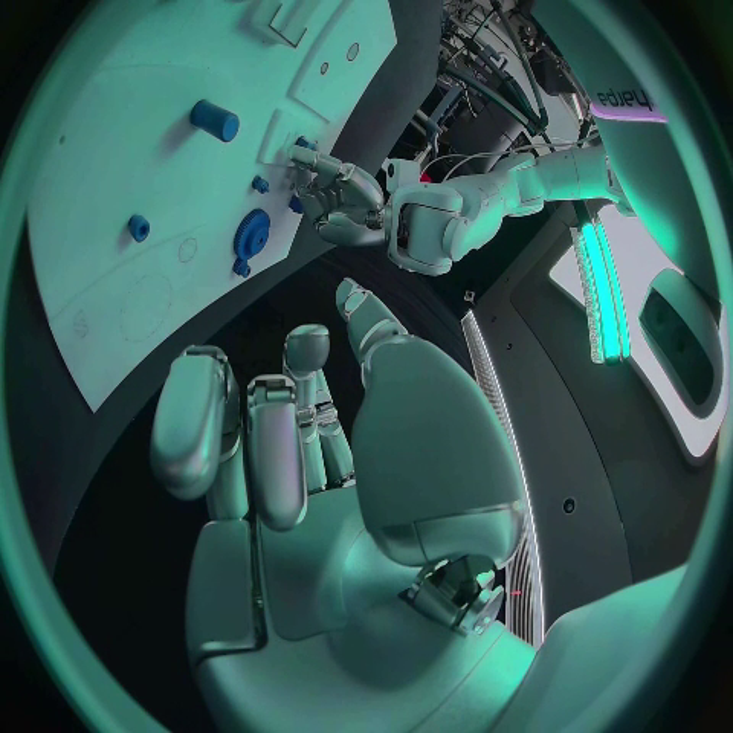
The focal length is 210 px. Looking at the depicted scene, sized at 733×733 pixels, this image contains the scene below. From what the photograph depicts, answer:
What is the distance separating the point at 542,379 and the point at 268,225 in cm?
203.3

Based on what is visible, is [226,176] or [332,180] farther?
[332,180]

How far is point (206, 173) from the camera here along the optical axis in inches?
4.66

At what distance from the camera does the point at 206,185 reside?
5.01 inches

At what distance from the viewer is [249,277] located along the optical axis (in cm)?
31.2

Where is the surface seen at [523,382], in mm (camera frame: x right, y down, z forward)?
(1467, 116, 1523)

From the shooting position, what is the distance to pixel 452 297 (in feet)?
9.532

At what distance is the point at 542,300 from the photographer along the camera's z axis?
1653mm

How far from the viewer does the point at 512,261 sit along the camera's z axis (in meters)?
2.320

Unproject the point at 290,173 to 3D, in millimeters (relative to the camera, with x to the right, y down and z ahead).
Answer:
(-97, -217, 231)

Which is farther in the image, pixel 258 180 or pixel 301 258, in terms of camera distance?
pixel 301 258

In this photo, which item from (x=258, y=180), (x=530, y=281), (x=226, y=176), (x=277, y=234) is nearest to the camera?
(x=226, y=176)

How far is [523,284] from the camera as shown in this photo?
6.561ft

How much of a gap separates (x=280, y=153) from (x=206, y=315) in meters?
0.211

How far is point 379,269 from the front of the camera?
6.044 feet

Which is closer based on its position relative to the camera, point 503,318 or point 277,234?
point 277,234

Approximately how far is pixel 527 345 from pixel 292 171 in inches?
88.01

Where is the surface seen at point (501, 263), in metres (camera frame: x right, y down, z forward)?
(2.009, -1.178, 2.399)

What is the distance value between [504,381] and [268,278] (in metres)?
2.075

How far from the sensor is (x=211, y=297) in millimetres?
236

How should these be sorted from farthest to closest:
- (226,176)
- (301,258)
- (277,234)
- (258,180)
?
(301,258) > (277,234) > (258,180) > (226,176)

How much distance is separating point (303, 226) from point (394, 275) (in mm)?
1745

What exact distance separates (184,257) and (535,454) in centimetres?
188.8
